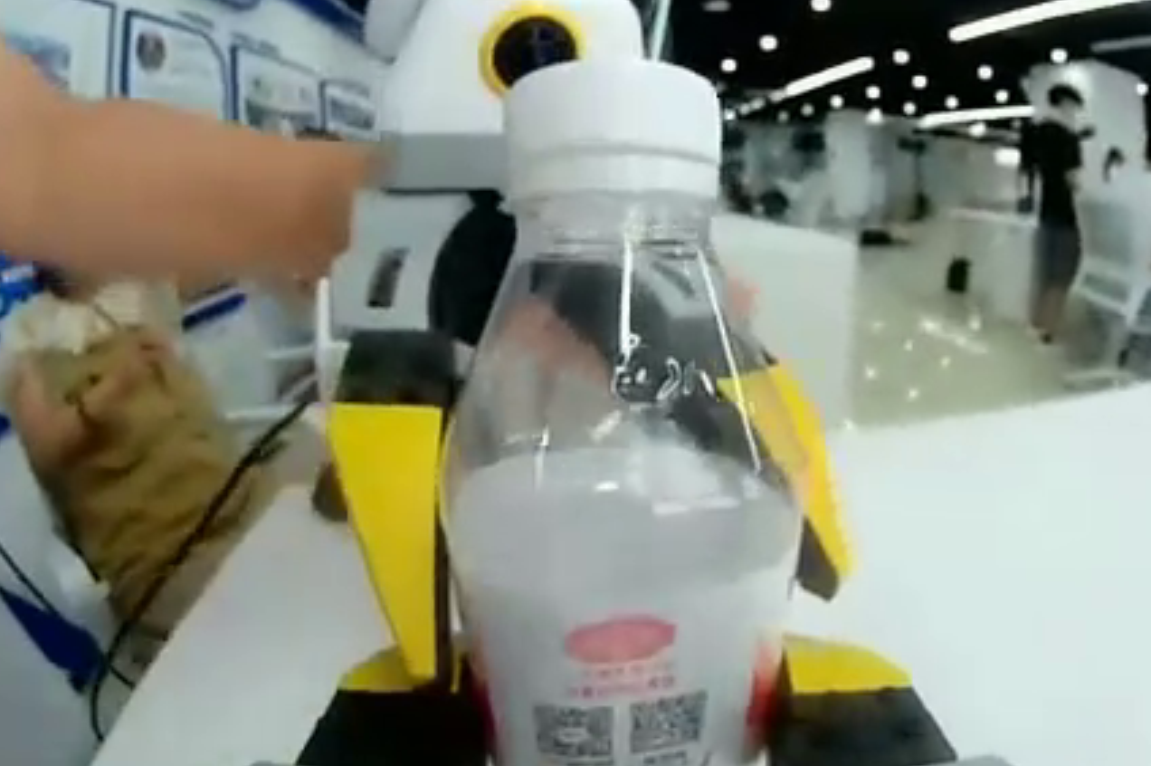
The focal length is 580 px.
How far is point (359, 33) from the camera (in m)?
3.095
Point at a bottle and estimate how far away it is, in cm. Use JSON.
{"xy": [623, 454], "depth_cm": 6.6}
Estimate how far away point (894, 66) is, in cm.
410.0
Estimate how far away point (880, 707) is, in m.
0.076
